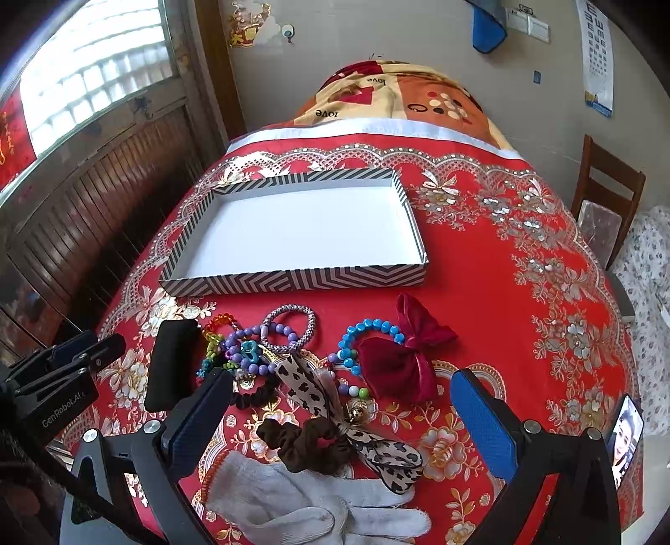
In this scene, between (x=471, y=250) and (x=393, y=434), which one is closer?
(x=393, y=434)

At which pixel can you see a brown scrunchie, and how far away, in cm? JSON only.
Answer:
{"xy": [302, 439], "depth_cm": 16.5}

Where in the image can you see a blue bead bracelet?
[360, 330]

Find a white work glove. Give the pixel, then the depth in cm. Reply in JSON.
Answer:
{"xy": [309, 499], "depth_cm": 15.8}

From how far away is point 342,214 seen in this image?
36.9cm

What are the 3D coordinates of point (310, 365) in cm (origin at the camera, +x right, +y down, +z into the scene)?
(-2.5, 6.4, 23.9)

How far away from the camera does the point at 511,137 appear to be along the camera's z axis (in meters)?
0.616

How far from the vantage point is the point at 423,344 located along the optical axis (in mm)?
217

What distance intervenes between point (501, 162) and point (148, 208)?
83.6cm

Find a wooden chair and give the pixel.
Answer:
(603, 188)

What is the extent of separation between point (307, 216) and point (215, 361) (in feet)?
0.802

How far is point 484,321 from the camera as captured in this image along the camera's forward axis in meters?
0.248

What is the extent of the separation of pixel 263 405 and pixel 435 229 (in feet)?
1.024

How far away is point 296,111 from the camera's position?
710 millimetres

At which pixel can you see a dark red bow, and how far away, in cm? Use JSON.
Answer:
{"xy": [402, 351], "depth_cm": 20.7}

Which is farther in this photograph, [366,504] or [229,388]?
[366,504]

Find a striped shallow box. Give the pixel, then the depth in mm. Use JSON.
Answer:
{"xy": [293, 281], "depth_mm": 274}

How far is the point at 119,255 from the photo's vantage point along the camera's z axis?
0.423m

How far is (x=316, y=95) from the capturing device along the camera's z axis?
57.5cm

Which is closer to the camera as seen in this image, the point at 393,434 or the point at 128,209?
the point at 393,434

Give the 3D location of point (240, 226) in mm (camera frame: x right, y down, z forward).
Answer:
(-153, -113, 378)

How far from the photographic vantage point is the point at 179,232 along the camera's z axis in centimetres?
40.1
